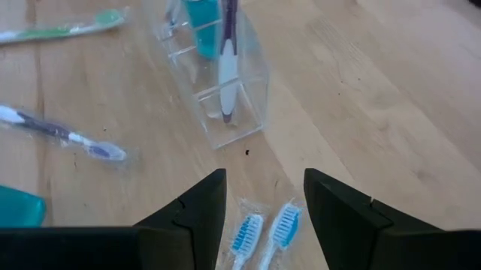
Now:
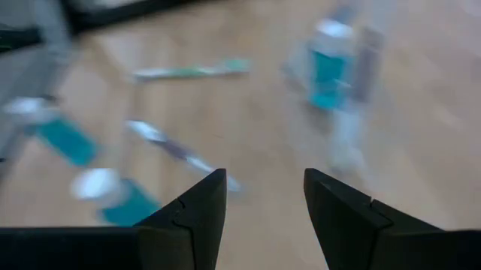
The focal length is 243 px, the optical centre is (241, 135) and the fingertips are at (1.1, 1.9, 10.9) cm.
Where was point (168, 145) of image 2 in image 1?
[38, 124]
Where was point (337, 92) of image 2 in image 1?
[215, 40]
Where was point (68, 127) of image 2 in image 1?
out of view
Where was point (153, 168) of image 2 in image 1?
[23, 155]
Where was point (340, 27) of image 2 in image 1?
out of view
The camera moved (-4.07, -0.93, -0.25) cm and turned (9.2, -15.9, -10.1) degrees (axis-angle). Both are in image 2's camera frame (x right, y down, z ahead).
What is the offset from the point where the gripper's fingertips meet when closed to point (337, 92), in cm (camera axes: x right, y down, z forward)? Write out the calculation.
In image 1: (215, 40)
Lens distortion: small
With the camera's turn undone = (215, 40) rotated by (-9.2, 15.9, 10.1) degrees = (296, 84)
Shift in x = 296 - 337 = -41 px
Pixels from centre = 296 - 241 = 55 px
Depth = (focal length * move right - pixels from centre * move ahead) / shift = (243 * (-4.07) - 55 * (-0.25)) / (-41) = (-989.01 - (-13.75)) / (-41) = -975.26 / (-41) = 23.8 cm
Right of the camera = (x - centre x) * depth / focal length = (337 - 241) * 23.8 / 243 = 9.4 cm
Down from the camera = (y - centre y) * depth / focal length = (92 - 135) * 23.8 / 243 = -4.2 cm
From the fingertips = (right, down, depth) - fingertips = (9.4, -4.2, 23.8) - (1.1, 1.9, 10.9) = (8.3, -6.1, 12.9) cm
Between the fingers? no
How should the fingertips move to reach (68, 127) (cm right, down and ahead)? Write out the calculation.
In image 1: out of view, so can't triangulate
Depth by eye: about 26.9 cm
Right of the camera: about -19.5 cm
Down from the camera: about -0.9 cm
From the fingertips = (right, down, depth) - fingertips = (-19.5, -0.9, 26.9) - (1.1, 1.9, 10.9) = (-20.6, -2.8, 16.0) cm
Between the fingers? no
